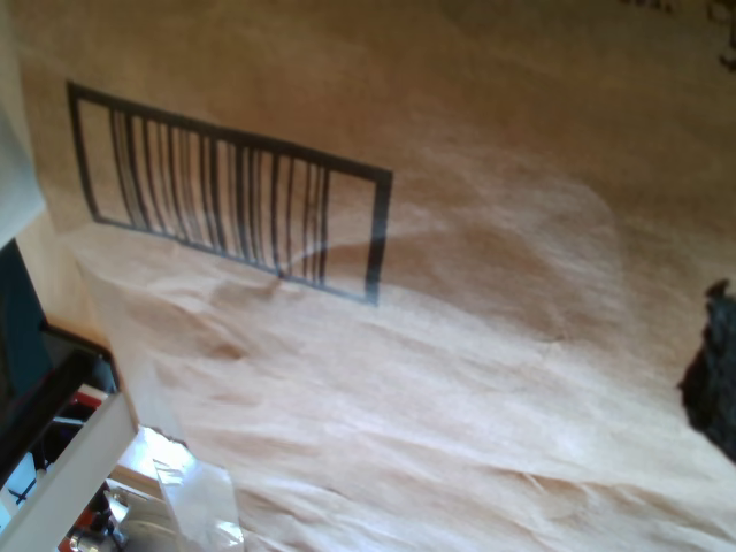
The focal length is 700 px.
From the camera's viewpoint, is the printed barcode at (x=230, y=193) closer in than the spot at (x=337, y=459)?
yes
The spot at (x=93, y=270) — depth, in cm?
Looks like 20.4 centimetres.
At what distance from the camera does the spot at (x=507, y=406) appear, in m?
About 0.180 metres.
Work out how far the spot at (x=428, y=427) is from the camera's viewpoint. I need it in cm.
Around 21.3 centimetres.
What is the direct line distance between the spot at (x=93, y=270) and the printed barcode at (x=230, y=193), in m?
approx 0.074 metres
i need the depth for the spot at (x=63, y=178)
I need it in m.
0.171 metres from the camera.
